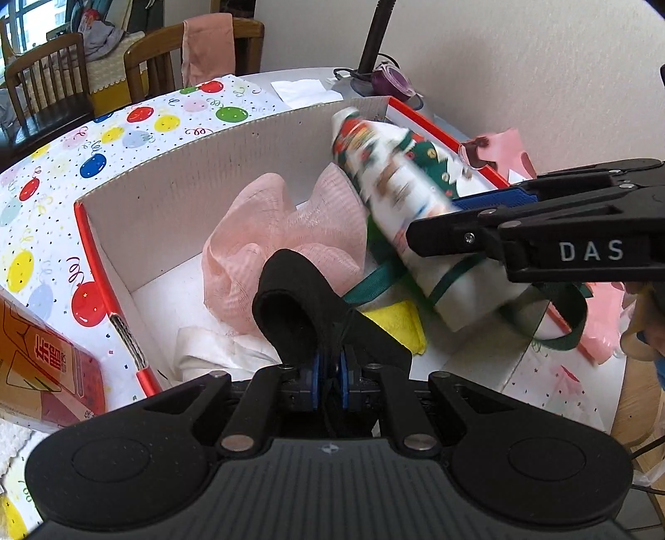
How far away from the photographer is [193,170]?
0.607 feet

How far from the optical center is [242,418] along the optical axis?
0.068 meters

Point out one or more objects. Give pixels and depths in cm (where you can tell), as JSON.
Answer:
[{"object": "balloon-print tablecloth", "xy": [125, 125], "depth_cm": 33.5}, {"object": "white cloth", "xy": [216, 349]}, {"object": "cardboard box", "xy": [187, 187], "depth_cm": 19.1}, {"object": "yellow cloth", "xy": [399, 320]}, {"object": "pink mesh cloth", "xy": [270, 233]}]

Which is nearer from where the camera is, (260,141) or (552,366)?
(260,141)

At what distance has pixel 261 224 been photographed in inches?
6.92

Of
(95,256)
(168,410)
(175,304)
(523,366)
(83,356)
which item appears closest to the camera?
(168,410)

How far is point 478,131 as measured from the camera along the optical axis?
20.08 inches

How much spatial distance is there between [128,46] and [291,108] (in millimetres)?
1522

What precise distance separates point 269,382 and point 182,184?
15.7cm

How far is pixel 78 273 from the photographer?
21.7cm

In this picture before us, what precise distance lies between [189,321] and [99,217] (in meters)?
0.105

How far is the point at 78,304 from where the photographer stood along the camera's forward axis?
203mm

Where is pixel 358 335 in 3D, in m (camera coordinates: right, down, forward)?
(0.014, 0.027, 0.144)

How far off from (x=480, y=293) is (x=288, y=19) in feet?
3.030

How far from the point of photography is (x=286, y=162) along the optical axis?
0.244 metres

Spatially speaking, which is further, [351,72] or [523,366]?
[351,72]

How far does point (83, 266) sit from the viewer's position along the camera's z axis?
222 millimetres

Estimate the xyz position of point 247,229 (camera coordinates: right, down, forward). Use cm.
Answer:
(-4.7, -2.7, 17.3)
